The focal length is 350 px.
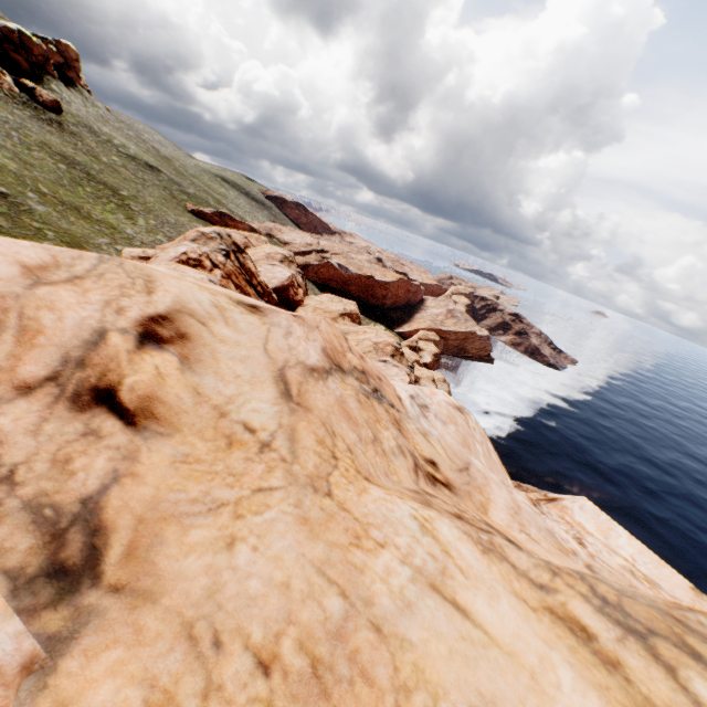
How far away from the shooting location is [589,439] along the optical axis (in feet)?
222

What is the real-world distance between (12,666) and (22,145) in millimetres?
64264

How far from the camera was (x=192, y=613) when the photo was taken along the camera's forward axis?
329 centimetres

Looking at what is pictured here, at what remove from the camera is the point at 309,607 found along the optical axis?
3848mm

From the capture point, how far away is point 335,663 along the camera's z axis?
11.4 feet

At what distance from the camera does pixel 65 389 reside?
4.41 m

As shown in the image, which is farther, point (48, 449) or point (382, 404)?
point (382, 404)

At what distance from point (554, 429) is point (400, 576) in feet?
239

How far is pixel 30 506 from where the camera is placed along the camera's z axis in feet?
10.7

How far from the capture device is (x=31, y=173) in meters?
39.2

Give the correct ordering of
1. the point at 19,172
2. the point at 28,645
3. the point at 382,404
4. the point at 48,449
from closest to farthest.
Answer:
the point at 28,645
the point at 48,449
the point at 382,404
the point at 19,172

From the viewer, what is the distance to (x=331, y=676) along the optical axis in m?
3.35

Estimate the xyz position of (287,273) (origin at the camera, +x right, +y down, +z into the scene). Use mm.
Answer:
(-10343, -12603, 55625)

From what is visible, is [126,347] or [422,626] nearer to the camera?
[422,626]

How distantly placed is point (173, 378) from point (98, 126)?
3368 inches

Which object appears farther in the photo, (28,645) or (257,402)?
(257,402)

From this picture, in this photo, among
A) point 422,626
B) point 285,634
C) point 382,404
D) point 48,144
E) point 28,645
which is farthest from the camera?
point 48,144

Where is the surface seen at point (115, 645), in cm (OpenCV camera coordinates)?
(-191, 234, 283)

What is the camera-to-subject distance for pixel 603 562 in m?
11.2

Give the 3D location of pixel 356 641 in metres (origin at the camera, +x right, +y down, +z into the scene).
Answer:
(0.03, 3.04, 3.74)

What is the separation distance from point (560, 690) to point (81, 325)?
312 inches

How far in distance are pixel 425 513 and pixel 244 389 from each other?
12.6 feet

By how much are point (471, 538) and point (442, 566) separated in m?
1.15
